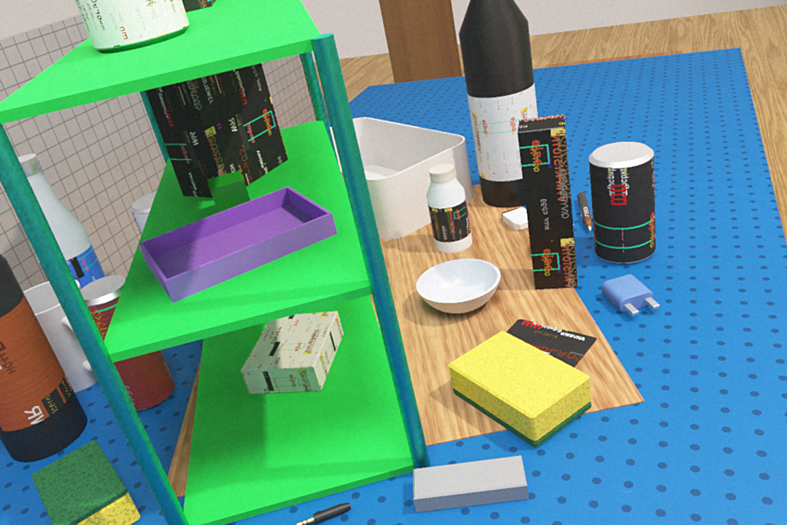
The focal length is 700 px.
Camera-to-plug at (327,513) range?
1: 0.54 m 2: 2.16 m 3: 0.27 m 4: 1.08 m
1: 0.54 m
Tell me how far into the scene the block at (228,190) sits, measured from the camera.
1: 1.19 m 2: 0.64 m
2: 0.64 m
The point at (162,511) — depth?
1: 0.53 m 2: 0.91 m
1: 0.53 m
Tell me the distance from the camera to the box at (293,353).
1: 3.22 m 2: 0.68 m 3: 1.14 m 4: 1.92 m
2: 0.68 m
Can you tell me whether the point at (634,415) or the point at (593,345) is closer to the camera?
1: the point at (634,415) 2: the point at (593,345)
1: the point at (634,415)
Taking depth into account, what's the distance between the plug at (327,513) and the box at (293,353)?
1: 0.18 m 2: 0.32 m
1: 0.18 m
In this picture, how far from the camera is the point at (460,346)?
1: 0.70 m 2: 1.04 m
1: 0.70 m
